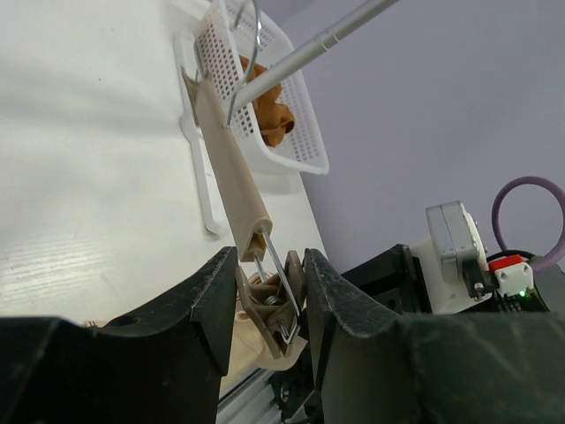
From where the picture was taken, pixel (351, 187) is about 33.4in away.
In this image, the depth of pixel (56, 169) is roughly 14.2in.
The z-distance from the camera to pixel (52, 56) is 15.6in.
The distance of pixel (442, 240) from pixel (52, 56) is about 18.0in.
